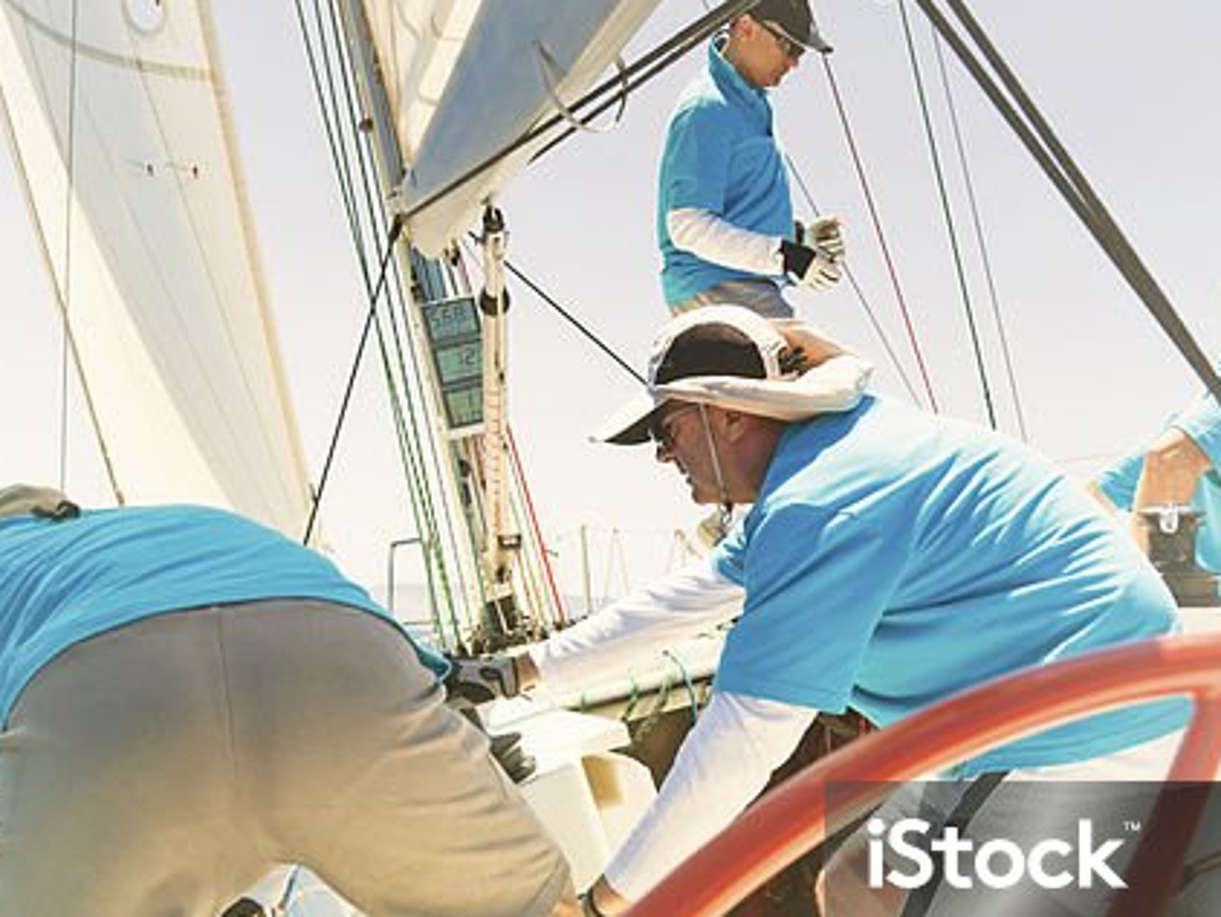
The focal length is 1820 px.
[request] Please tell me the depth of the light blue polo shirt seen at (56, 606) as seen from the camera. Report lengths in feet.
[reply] 6.1 ft
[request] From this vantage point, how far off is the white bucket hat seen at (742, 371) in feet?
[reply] 6.9 ft
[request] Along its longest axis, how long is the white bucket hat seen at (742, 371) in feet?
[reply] 1.0 ft
